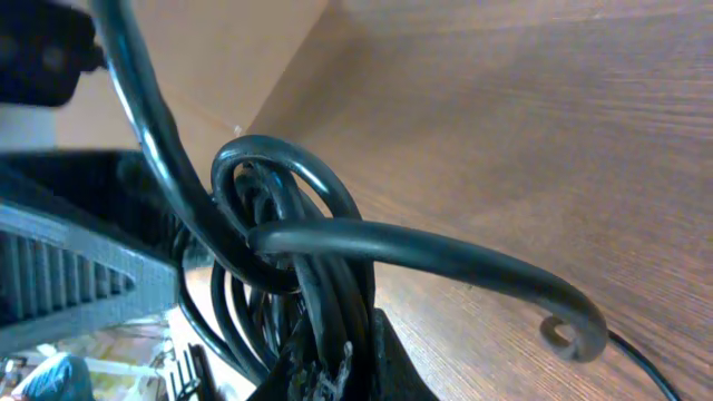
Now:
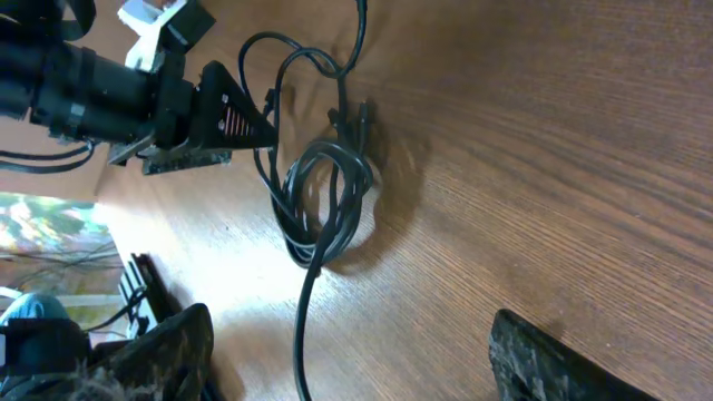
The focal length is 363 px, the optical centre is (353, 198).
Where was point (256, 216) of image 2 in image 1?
hidden
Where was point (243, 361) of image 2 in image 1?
out of view
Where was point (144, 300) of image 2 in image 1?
[193, 396]
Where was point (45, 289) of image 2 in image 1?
[74, 348]
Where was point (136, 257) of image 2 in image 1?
[191, 347]
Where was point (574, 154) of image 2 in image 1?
[656, 346]
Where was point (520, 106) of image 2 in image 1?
[597, 285]
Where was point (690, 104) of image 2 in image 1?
out of view
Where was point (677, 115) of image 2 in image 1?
out of view
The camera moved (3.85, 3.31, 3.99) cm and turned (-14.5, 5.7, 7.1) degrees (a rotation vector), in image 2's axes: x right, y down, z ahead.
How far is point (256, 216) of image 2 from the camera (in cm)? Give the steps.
Same point in image 1: hidden, so can't triangulate
Depth by eye ≈ 38.7 cm
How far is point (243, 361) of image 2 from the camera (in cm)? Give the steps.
Same point in image 1: out of view, so can't triangulate
Depth by eye ≈ 36.0 cm
